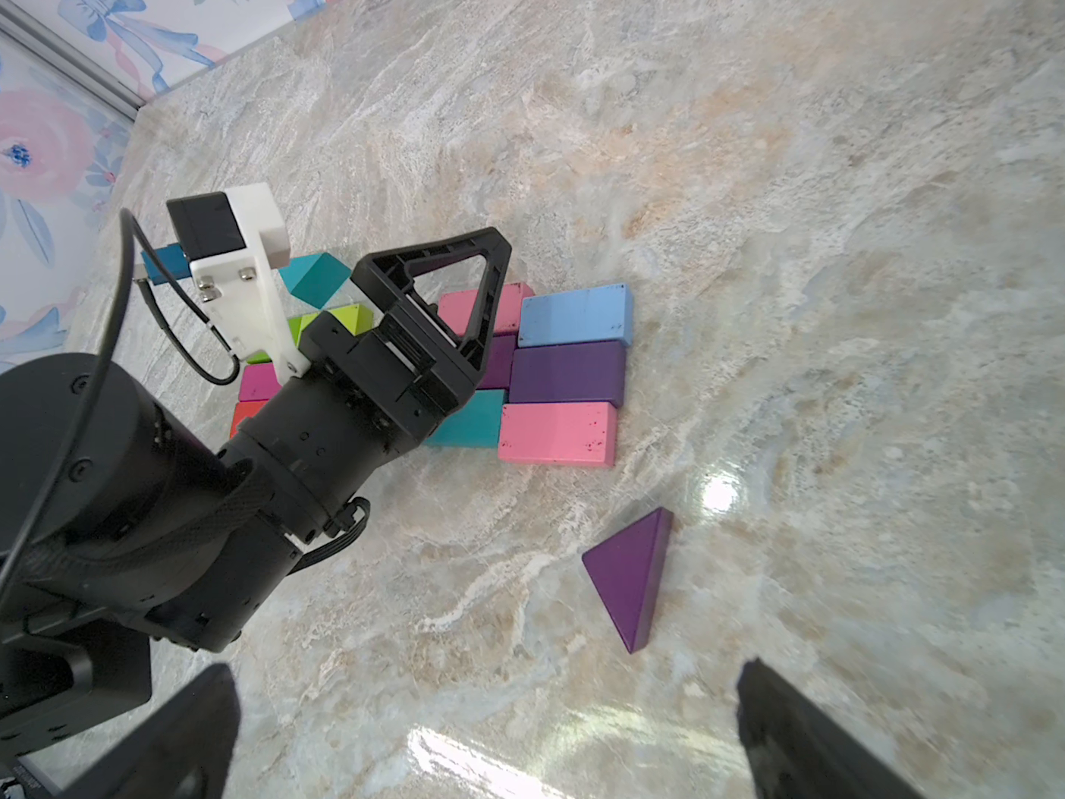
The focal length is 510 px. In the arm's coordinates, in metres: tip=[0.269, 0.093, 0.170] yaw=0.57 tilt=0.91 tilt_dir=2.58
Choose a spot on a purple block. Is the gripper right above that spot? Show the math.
Purple block: pixel (626, 561)
Going straight down, the gripper lands at: (669, 633)
Gap right in the picture ≈ -0.010 m
Gap up in the picture ≈ 0.028 m
Picture right, in the arm's axes = (cos(yaw), sin(yaw)) = (cos(0.57), sin(0.57)) = (0.842, 0.540)
Picture up, in the arm's axes = (-sin(yaw), cos(yaw)) = (-0.540, 0.842)
Move = gap right * picture right + gap up * picture up = -0.010 * (0.842, 0.540) + 0.028 * (-0.540, 0.842) = (-0.024, 0.018) m
New position = tip + move = (0.269, 0.093) + (-0.024, 0.018) = (0.245, 0.111) m
Distance to move = sqrt((-0.024)^2 + 0.018^2) = 0.030 m
Lined up (within 0.02 m)? 0.030 >= 0.02, so no
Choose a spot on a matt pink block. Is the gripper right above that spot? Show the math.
Matt pink block: pixel (256, 382)
Going straight down, the gripper lands at: (669, 633)
Gap right in the picture ≈ -0.294 m
Gap up in the picture ≈ 0.158 m
Picture right, in the arm's axes = (cos(yaw), sin(yaw)) = (cos(0.57), sin(0.57)) = (0.842, 0.540)
Picture up, in the arm's axes = (-sin(yaw), cos(yaw)) = (-0.540, 0.842)
Move = gap right * picture right + gap up * picture up = -0.294 * (0.842, 0.540) + 0.158 * (-0.540, 0.842) = (-0.333, -0.026) m
New position = tip + move = (0.269, 0.093) + (-0.333, -0.026) = (-0.064, 0.067) m
Distance to move = sqrt((-0.333)^2 + (-0.026)^2) = 0.334 m
Lined up (within 0.02 m)? 0.334 >= 0.02, so no
